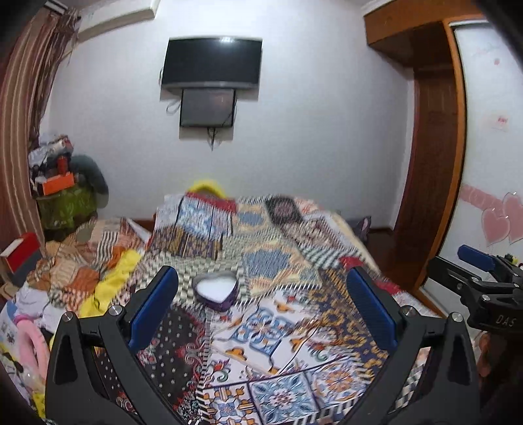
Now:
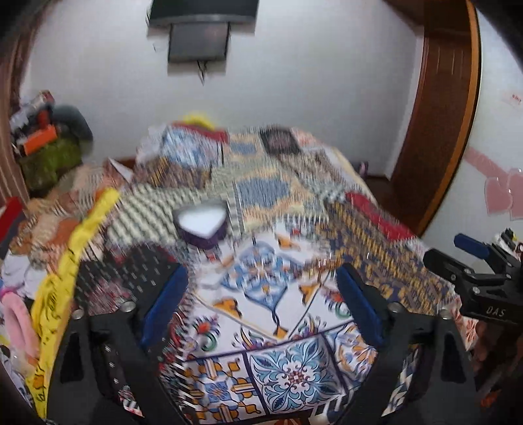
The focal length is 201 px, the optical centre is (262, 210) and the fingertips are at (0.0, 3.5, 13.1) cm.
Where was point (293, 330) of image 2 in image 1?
[282, 368]
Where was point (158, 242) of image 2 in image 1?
[179, 303]
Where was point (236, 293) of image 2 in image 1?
[243, 344]
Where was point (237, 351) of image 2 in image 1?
[242, 381]
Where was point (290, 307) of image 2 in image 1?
[282, 353]
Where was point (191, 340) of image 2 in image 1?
[209, 375]
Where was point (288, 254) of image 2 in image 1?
[284, 316]
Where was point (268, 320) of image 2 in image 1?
[266, 362]
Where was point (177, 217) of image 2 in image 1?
[196, 285]
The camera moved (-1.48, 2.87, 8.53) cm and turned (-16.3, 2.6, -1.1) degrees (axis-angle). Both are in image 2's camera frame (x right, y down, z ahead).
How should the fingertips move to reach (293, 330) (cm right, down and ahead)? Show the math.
Match in image 1: (282, 368)
Lens distortion: too large to triangulate
Depth by eye ≈ 15.6 cm
Right of the camera ≈ 2.8 cm
Down from the camera ≈ 10.7 cm
Offset = (right, down, depth) - fingertips = (2.8, 10.7, 15.6) - (0.0, 3.5, 13.1) = (2.8, 7.2, 2.5) cm
If I closed now, would that point be between the fingertips? no
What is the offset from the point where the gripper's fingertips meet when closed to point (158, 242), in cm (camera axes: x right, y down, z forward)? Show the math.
Match in image 1: (179, 303)
Lens distortion: too large to triangulate
Depth by eye ≈ 30.1 cm
Right of the camera ≈ -17.3 cm
Down from the camera ≈ 5.3 cm
Offset = (right, down, depth) - fingertips = (-17.3, 5.3, 30.1) - (0.0, 3.5, 13.1) = (-17.3, 1.8, 17.0) cm
If I closed now, would that point be between the fingertips? no
